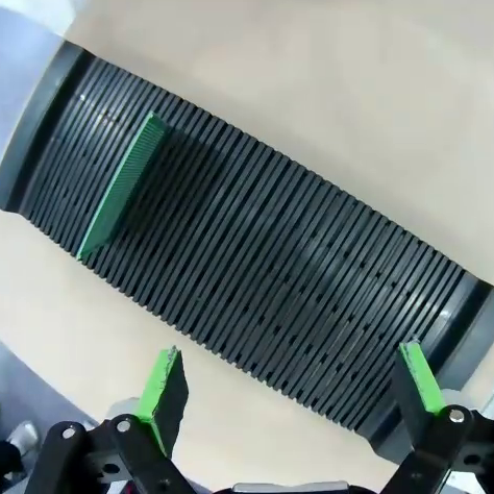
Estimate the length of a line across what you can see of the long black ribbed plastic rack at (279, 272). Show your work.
Actual span ~ 17.6 cm
Opposite edges: (190, 336), (296, 162)
Span in the image = sqrt((296 - 190)**2 + (336 - 162)**2) = 204 px
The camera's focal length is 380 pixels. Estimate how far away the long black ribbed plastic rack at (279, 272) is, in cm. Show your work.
Distance from the camera = focal length * actual span / span in the image = 380 * 17.6 / 204 = 32.8 cm
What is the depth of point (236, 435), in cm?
33.2
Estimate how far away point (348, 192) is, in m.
0.325
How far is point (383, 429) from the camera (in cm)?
30.4
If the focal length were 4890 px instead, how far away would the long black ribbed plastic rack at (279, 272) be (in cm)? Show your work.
Distance from the camera = focal length * actual span / span in the image = 4890 * 17.6 / 204 = 421.9 cm
